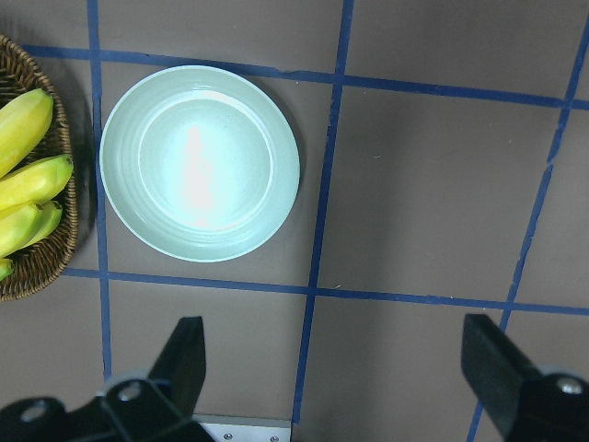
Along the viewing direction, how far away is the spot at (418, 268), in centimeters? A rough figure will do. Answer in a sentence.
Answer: The z-distance from the camera to the spot at (418, 268) is 50 cm.
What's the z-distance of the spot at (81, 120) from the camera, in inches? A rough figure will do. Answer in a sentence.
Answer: The estimated depth of the spot at (81, 120) from the camera is 17 in.
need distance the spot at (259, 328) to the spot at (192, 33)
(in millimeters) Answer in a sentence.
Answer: The vector from the spot at (259, 328) to the spot at (192, 33) has a length of 329 mm.
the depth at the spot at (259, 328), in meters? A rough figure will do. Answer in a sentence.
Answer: Seen from the camera, the spot at (259, 328) lies at a depth of 0.51 m.
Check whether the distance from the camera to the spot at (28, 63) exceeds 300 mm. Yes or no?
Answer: Yes
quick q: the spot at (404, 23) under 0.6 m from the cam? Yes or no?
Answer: Yes
